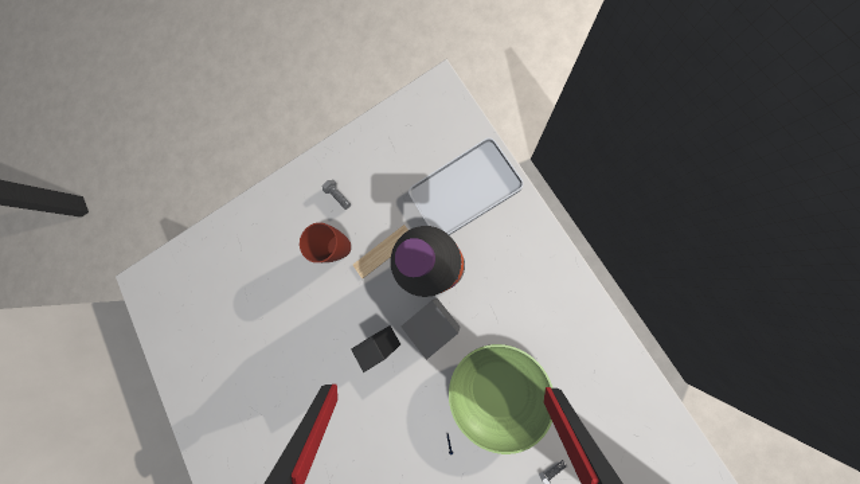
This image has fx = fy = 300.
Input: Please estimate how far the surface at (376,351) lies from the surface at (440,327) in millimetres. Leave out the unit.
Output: 73
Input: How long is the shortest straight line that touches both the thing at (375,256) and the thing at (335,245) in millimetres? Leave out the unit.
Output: 14
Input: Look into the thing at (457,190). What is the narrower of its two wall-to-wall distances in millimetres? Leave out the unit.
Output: 78
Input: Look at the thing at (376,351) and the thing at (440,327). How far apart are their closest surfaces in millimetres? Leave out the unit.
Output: 25
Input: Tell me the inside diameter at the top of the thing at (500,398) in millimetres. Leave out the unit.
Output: 112
